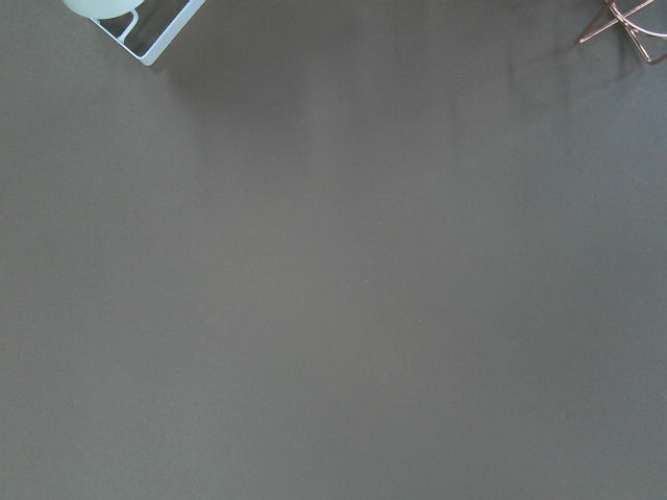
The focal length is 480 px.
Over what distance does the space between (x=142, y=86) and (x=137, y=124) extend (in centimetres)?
3.1

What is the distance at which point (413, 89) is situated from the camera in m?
0.38

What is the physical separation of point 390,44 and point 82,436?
0.41m

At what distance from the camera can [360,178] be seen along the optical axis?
0.39 metres

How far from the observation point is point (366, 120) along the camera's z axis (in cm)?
38.6

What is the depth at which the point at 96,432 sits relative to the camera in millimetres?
397

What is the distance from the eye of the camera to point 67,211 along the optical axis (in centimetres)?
40.1

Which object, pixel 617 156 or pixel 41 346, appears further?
pixel 41 346

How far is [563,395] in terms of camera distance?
374 mm

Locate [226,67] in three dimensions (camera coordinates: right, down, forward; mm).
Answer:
(-87, -151, 394)

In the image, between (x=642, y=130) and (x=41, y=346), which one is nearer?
(x=642, y=130)

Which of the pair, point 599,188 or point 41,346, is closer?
point 599,188

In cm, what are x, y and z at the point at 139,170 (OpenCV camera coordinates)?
(-16.0, -6.8, 39.7)

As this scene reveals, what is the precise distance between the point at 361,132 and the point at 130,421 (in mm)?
299

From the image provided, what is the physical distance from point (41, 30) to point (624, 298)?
1.706ft

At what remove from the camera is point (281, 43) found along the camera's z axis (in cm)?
39.1

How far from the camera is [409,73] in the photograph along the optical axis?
1.262 feet

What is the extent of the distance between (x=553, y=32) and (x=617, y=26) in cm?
4.9

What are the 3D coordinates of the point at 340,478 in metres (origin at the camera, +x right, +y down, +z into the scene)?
(0.005, 0.179, 0.384)

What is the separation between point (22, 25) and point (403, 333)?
40.8 centimetres

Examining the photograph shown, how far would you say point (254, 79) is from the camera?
39.2 centimetres
